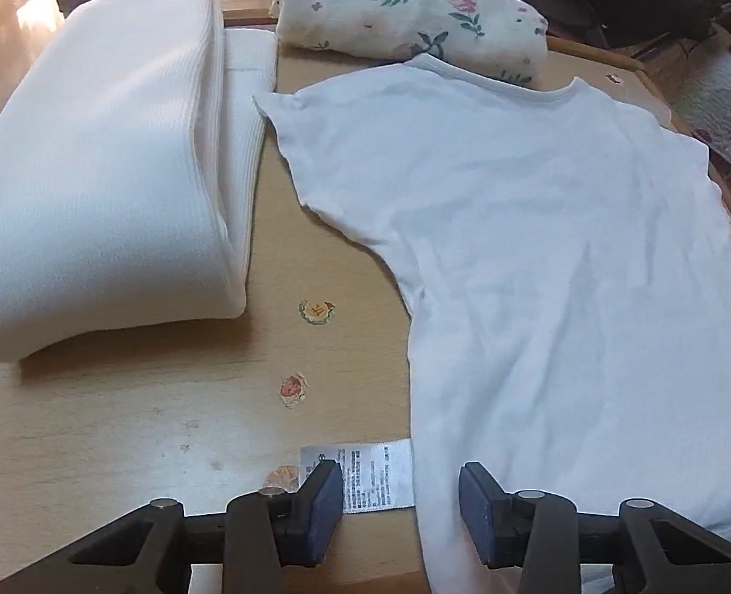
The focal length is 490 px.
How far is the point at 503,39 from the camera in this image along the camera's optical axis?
0.29 m

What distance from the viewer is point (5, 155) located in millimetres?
151

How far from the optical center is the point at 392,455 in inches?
6.88

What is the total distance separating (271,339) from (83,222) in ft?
0.29

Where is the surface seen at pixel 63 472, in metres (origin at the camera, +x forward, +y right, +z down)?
(0.152, -0.115, 0.061)

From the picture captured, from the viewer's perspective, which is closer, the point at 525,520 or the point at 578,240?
the point at 525,520

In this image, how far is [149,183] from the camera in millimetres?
143

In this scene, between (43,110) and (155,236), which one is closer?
(155,236)

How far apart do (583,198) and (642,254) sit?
0.05 m

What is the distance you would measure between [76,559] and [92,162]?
0.416 ft

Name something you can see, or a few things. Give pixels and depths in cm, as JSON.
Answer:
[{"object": "rolled floral cloth", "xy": [411, 24], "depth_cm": 28.2}, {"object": "folded white ribbed garment", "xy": [101, 182], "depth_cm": 14.2}, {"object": "white T-shirt", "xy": [543, 242], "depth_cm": 24.0}, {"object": "wooden table", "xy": [147, 426], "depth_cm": 16.7}]

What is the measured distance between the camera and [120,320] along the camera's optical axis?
161 mm

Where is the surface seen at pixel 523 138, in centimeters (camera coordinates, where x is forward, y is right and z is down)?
(28.3, 9.5, -9.9)

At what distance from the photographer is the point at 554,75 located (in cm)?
35.1

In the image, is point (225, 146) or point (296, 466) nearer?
point (296, 466)

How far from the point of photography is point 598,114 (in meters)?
0.32

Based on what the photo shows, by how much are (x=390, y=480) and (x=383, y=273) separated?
0.298 feet

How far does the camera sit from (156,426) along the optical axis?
16.8 centimetres
